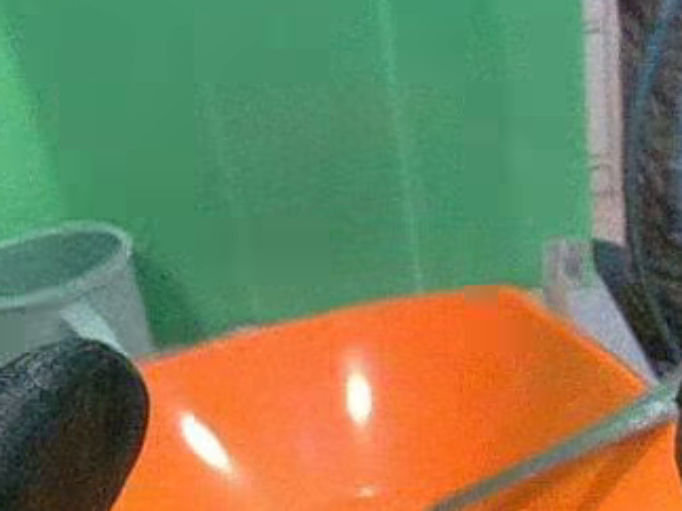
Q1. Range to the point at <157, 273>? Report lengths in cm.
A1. 41.1 centimetres

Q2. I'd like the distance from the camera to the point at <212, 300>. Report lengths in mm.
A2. 416 millimetres

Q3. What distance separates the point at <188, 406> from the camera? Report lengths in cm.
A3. 28.0 centimetres

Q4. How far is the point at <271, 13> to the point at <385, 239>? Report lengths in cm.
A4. 11.1 centimetres

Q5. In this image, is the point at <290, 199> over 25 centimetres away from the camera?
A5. Yes

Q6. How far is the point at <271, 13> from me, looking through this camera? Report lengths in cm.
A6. 36.0 centimetres

